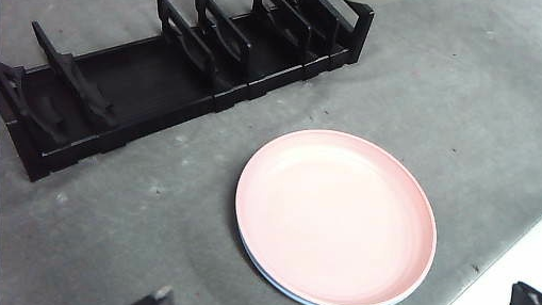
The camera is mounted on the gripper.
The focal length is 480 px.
Edge to edge, how wide is the pink plate? Give it in centimeters. Roughly is fine.
=> 20
Estimate the camera's range to the pink plate. Give it in centimeters. Roughly is fine.
=> 49
